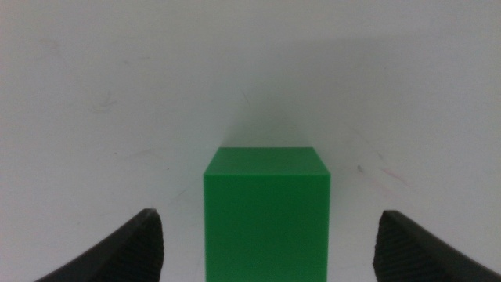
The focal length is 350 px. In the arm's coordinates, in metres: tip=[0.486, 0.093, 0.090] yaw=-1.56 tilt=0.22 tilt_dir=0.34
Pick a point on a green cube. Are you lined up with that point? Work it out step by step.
Green cube: at (266, 211)
Where the gripper would land: (271, 210)
Gap right in the picture ~ -0.002 m
Gap up in the picture ~ 0.000 m
Picture right, in the arm's axes = (cos(yaw), sin(yaw)) = (cos(-1.56), sin(-1.56)) = (0.011, -1.000)
Picture up, in the arm's axes = (-sin(yaw), cos(yaw)) = (1.000, 0.011)
Move = gap right * picture right + gap up * picture up = -0.002 * (0.011, -1.000) + 0.000 * (1.000, 0.011) = (0.000, 0.002) m
New position = tip + move = (0.486, 0.093) + (0.000, 0.002) = (0.486, 0.095) m
Length of the move = sqrt(0.000**2 + 0.002**2) = 0.002 m
Lined up (within 0.02 m)? 0.002 < 0.02, so yes
